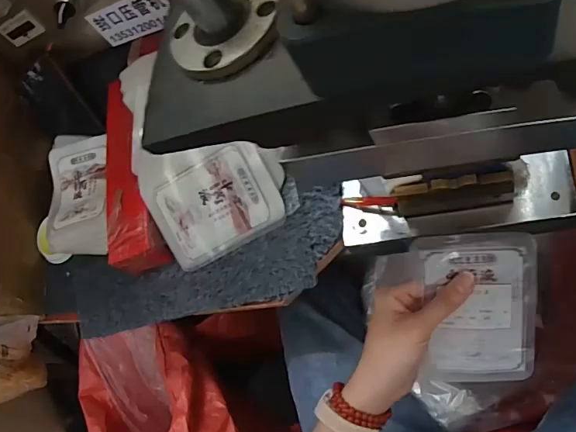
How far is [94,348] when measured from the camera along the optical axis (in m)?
0.754

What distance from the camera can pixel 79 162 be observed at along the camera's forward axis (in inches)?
22.61

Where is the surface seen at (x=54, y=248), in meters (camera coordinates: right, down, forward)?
(-0.295, 0.038, 0.540)

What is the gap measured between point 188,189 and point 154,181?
0.131 feet

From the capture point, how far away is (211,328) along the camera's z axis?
74.8cm

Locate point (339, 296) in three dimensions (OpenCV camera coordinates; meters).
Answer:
(0.065, 0.103, 0.606)

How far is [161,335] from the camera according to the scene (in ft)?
2.230

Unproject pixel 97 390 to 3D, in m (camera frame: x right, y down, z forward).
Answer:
(-0.357, 0.296, 0.763)

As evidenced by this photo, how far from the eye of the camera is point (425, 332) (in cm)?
34.7

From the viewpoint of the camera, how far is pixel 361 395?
36.3 centimetres

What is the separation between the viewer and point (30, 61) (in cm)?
57.9

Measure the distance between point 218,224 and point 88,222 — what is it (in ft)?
0.574

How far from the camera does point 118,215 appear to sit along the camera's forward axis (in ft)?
1.620

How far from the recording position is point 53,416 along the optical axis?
968 mm
